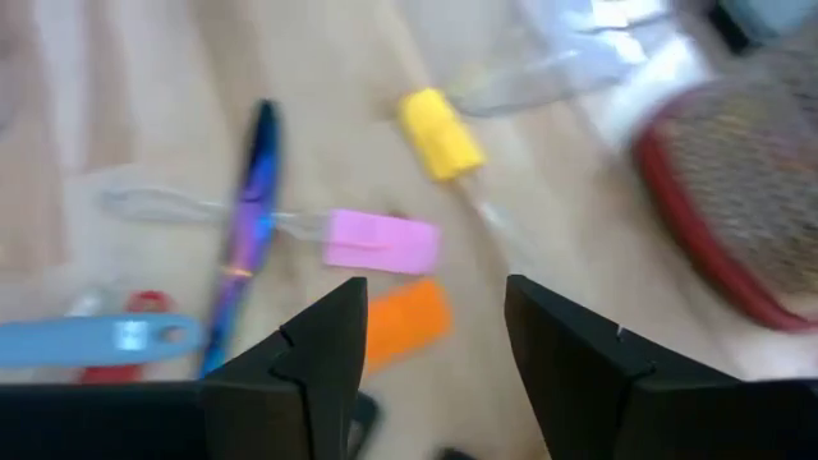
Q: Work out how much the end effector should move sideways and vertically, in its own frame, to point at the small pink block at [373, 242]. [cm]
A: left by 3 and down by 3
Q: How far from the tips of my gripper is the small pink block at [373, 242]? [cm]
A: 13
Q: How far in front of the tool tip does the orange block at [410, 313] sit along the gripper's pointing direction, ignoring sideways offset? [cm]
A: 10
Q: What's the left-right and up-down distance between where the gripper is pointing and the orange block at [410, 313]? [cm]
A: left by 1 and down by 7
